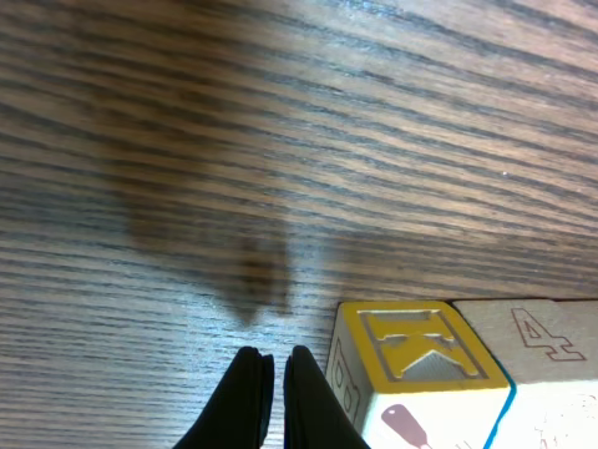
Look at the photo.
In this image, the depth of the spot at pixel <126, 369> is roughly 0.11m.
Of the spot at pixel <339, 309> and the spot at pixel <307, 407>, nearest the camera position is the spot at pixel <307, 407>.
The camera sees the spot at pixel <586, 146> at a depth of 0.10m.
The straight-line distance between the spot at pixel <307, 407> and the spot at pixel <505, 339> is 0.06m.
